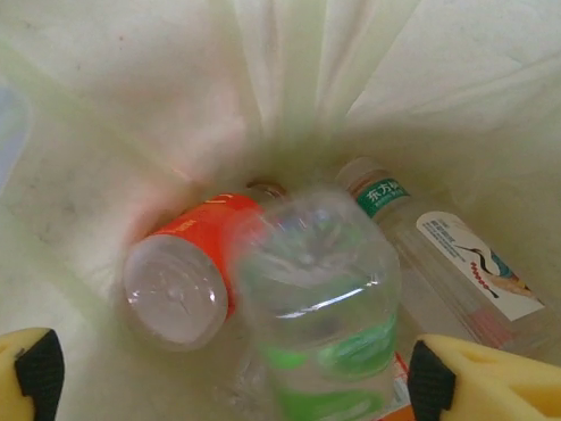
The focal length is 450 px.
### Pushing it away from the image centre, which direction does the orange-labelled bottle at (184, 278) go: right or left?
left

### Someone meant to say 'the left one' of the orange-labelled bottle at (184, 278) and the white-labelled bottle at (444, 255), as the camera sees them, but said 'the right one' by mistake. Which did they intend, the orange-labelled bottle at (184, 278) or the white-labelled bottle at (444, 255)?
the orange-labelled bottle

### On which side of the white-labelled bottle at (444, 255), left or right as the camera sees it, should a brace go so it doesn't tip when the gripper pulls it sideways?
left

